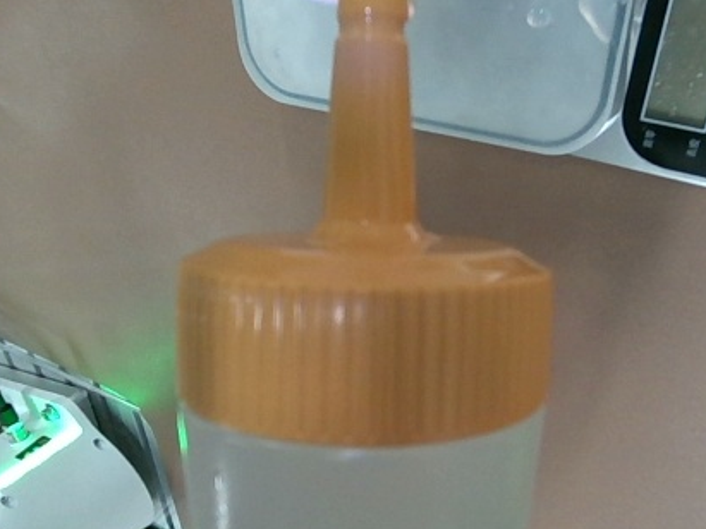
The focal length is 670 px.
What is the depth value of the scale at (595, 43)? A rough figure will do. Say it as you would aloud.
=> One hundred ninety-nine millimetres.
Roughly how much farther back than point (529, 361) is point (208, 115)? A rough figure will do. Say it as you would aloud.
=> One hundred eleven millimetres.
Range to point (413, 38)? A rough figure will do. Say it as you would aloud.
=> Two hundred thirty millimetres.
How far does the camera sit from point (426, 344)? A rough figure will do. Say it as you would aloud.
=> Seventy-one millimetres.
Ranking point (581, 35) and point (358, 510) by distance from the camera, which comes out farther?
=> Point (581, 35).
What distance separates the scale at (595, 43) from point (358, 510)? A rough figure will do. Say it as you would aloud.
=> One hundred seventy-three millimetres.
